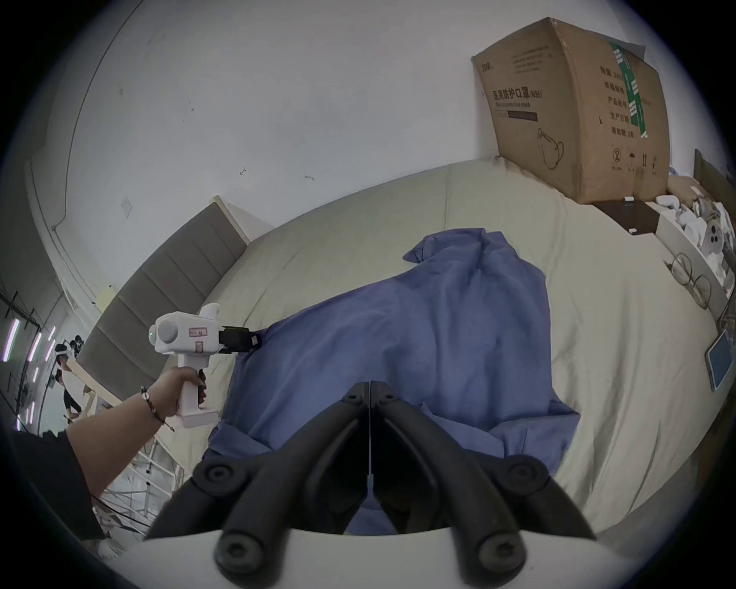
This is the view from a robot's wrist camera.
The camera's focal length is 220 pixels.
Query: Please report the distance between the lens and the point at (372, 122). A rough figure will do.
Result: 0.77 m
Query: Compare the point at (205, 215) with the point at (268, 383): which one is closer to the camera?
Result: the point at (268, 383)
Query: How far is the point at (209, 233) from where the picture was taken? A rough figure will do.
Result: 0.97 m
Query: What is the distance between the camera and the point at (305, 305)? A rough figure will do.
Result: 0.47 m
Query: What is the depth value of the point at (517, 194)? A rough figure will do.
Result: 0.47 m
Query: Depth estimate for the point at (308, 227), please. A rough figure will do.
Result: 0.88 m
